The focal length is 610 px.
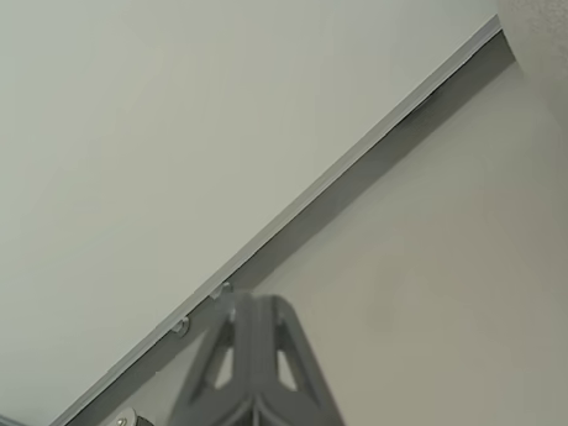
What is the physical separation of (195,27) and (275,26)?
87 mm

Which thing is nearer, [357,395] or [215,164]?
[357,395]

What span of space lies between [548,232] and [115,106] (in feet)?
1.55

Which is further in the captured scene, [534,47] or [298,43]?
[298,43]

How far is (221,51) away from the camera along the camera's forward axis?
67.0cm

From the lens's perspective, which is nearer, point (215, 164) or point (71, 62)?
point (71, 62)

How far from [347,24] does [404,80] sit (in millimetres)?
103

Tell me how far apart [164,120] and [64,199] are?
160 mm

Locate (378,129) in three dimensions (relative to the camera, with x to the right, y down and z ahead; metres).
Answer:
(0.115, -0.102, 0.766)

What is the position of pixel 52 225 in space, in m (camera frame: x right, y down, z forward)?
(-0.291, 0.015, 0.740)

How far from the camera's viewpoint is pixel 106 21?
62.6 centimetres

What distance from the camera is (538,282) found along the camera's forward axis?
23.01 inches

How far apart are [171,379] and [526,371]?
0.56 metres

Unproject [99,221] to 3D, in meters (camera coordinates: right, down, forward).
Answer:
(-0.234, 0.011, 0.753)

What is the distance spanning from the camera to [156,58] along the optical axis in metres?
0.66

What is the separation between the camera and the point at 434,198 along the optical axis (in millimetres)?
738

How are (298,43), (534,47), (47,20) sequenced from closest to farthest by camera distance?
1. (534,47)
2. (47,20)
3. (298,43)

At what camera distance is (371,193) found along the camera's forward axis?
32.42 inches

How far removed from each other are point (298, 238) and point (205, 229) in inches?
6.08

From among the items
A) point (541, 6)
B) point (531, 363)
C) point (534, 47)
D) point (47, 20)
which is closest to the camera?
point (541, 6)

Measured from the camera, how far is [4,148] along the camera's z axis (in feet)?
2.21

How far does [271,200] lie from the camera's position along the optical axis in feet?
2.59

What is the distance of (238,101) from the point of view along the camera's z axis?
706 mm
